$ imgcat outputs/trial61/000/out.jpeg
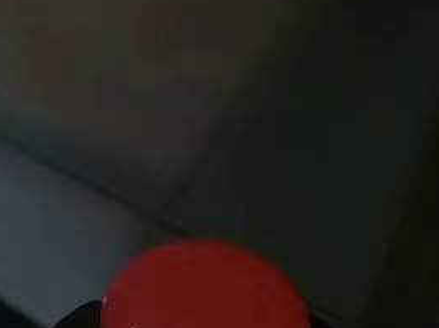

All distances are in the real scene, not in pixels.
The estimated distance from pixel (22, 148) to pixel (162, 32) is 23 cm.
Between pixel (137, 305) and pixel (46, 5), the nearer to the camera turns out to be pixel (137, 305).
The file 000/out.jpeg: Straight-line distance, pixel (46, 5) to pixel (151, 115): 22 cm.
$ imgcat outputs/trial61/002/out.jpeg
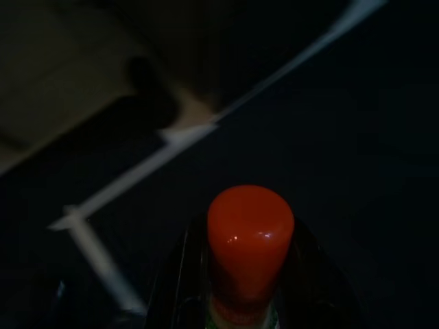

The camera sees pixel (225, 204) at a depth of 8 cm.
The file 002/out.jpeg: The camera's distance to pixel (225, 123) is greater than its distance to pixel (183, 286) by 55 cm.
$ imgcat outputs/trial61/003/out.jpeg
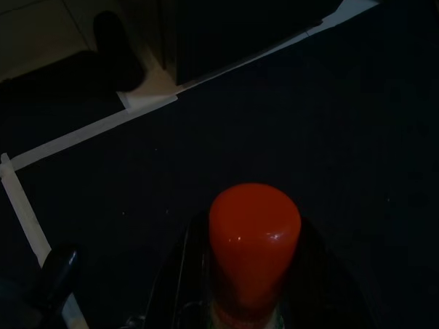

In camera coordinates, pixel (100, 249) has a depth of 56 cm.
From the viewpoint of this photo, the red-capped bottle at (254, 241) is 7 cm away.
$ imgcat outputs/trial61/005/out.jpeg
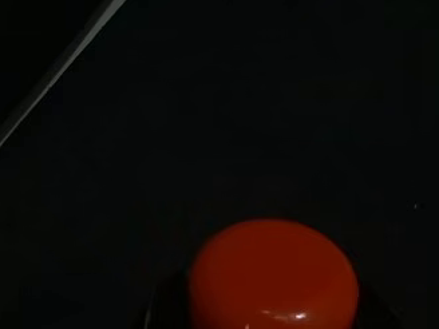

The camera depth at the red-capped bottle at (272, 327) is 7 cm.
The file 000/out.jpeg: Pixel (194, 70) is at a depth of 86 cm.
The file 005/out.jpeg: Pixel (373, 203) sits 65 cm from the camera.
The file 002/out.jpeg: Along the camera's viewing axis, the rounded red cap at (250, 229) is 7 cm out.
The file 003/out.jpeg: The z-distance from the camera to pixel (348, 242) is 61 cm.
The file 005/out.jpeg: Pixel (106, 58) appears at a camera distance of 68 cm.
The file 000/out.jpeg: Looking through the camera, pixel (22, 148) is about 81 cm away.
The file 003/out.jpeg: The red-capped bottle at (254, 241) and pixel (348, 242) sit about 61 cm from each other.
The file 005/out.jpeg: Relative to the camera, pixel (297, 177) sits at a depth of 65 cm.
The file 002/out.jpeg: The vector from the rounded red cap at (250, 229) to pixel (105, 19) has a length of 99 cm.
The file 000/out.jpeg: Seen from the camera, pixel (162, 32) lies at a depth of 87 cm.
